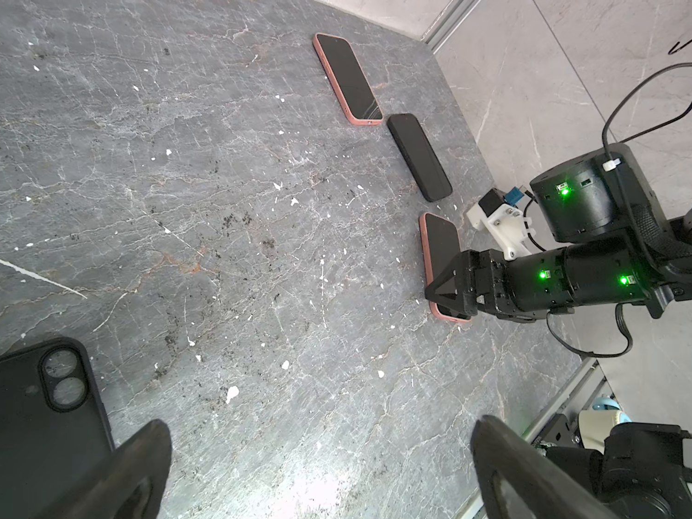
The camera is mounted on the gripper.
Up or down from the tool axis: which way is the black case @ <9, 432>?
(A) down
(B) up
A
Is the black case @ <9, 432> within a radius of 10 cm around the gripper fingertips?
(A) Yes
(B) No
B
